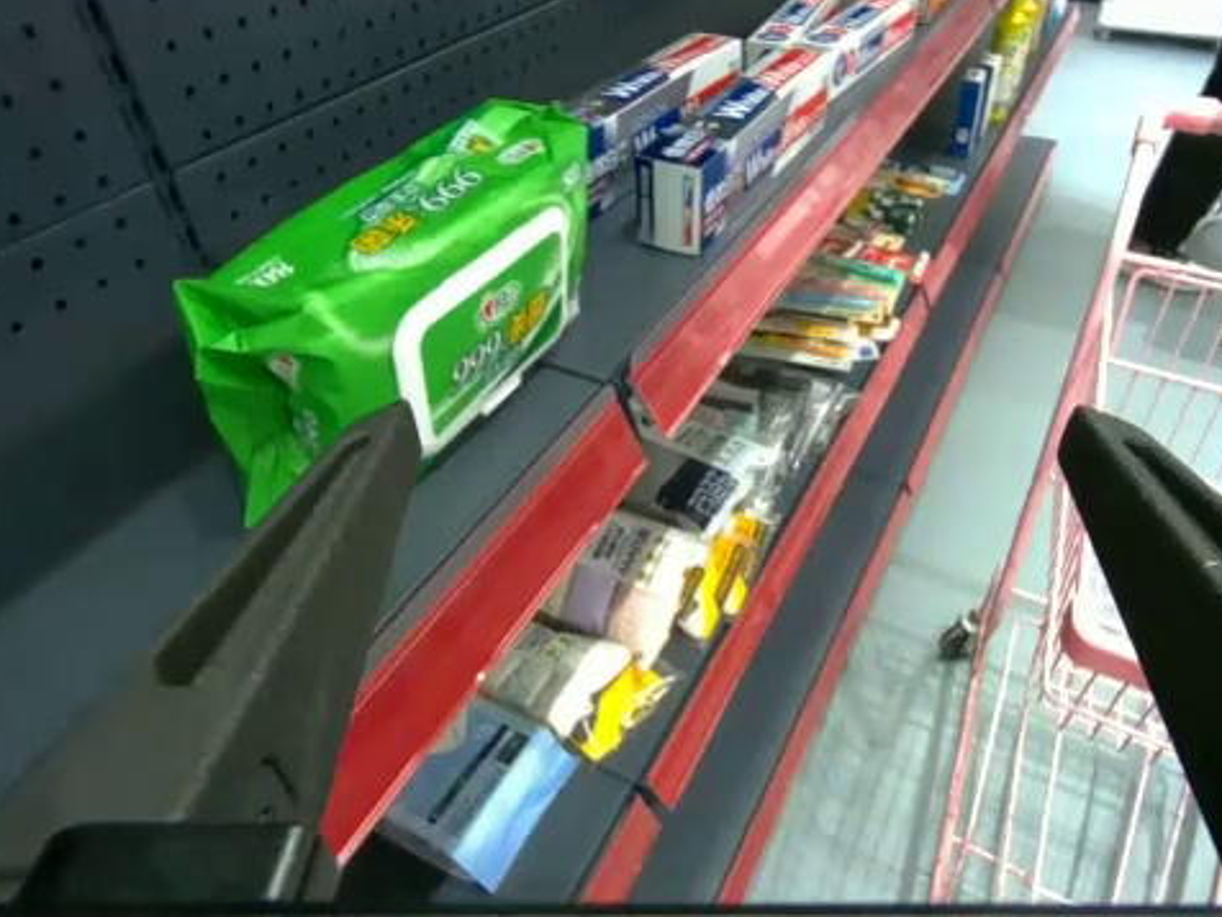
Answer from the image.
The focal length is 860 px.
The green wipes pack has a width of 4.3 inches.
The true length of the green wipes pack, not its pixel size, is 7.3 inches.
Between the green wipes pack and the box at (709, 160), the one that comes first in depth is the green wipes pack.
